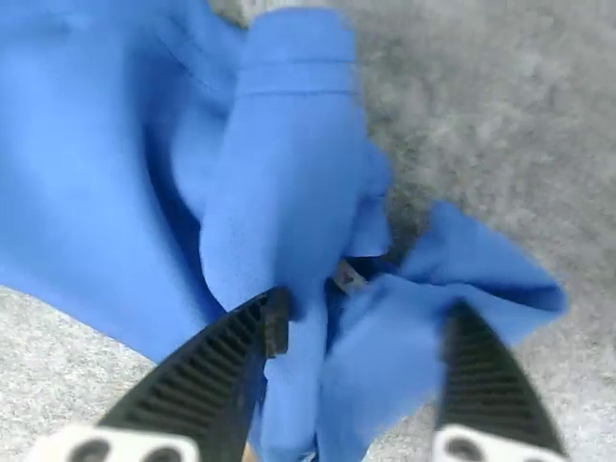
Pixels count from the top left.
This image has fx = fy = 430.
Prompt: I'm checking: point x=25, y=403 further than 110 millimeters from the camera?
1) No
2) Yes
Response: 2

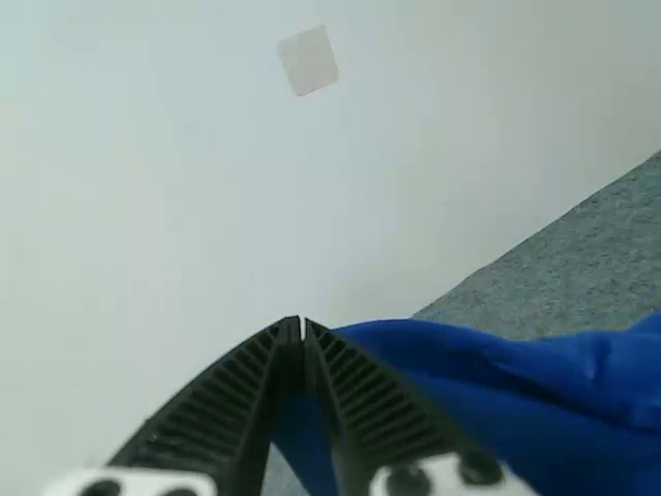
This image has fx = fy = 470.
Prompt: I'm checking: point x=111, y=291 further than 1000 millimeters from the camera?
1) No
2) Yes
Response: 1

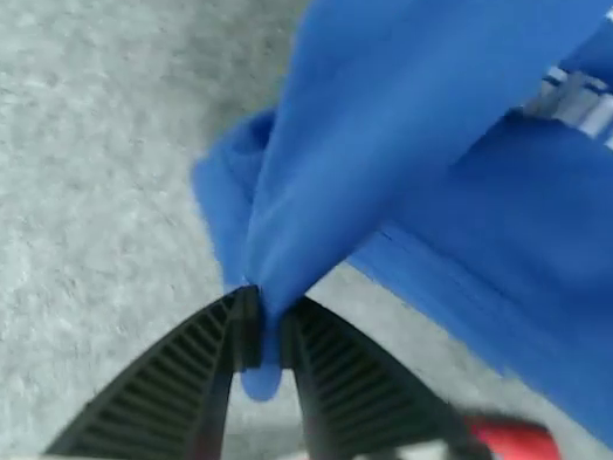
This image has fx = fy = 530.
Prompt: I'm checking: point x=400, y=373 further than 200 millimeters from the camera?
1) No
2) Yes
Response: 1

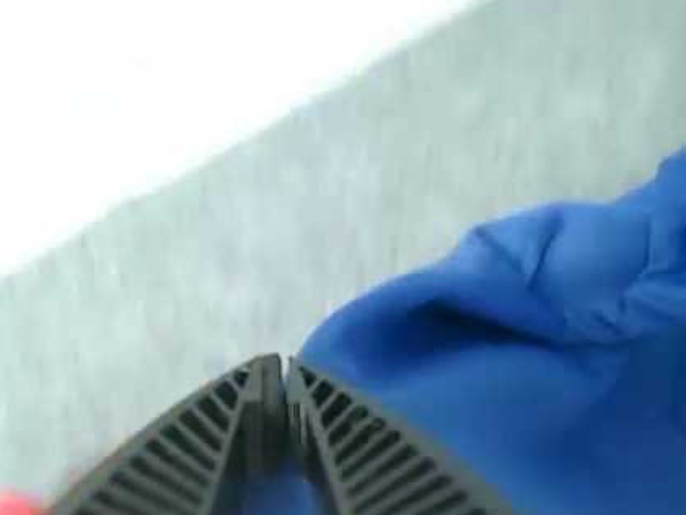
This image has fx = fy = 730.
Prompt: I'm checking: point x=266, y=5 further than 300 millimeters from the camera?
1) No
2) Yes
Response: 2

